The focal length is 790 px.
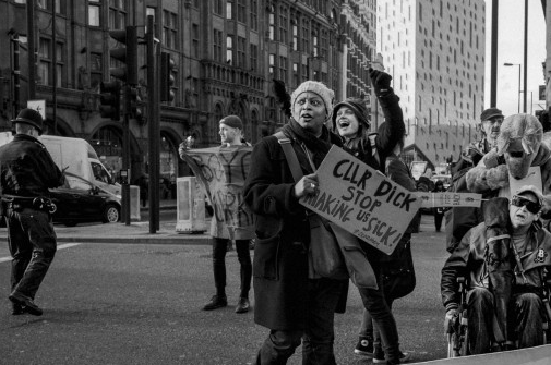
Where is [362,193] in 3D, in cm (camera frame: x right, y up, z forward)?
(48, -6, 427)

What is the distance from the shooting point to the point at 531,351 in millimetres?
1782

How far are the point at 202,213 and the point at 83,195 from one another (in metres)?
6.91

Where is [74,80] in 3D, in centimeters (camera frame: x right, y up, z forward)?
(-986, 504, 4004)

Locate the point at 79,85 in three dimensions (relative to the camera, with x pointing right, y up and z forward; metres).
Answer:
(-9.69, 4.79, 40.21)

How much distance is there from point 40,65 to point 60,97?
168 centimetres

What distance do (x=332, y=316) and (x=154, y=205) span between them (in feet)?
41.7

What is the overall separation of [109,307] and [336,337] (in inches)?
107

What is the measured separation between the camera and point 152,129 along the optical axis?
17.4 m

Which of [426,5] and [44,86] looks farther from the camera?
[44,86]

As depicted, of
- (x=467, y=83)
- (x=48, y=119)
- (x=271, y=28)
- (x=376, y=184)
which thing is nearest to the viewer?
(x=376, y=184)

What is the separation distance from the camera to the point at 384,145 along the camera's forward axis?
5.07 m

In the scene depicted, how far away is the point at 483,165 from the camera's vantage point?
218 inches

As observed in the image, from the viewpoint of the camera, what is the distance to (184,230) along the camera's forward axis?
1650cm

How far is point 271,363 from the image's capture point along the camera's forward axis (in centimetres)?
404

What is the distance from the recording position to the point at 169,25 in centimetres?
4922

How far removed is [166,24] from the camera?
48.7m

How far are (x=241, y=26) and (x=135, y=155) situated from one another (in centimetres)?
1836

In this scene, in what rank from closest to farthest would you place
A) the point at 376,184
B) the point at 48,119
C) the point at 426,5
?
the point at 376,184
the point at 426,5
the point at 48,119

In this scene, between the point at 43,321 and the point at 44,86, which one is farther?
the point at 44,86

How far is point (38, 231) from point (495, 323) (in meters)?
4.94

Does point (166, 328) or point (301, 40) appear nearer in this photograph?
point (166, 328)

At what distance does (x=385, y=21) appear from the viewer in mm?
40833
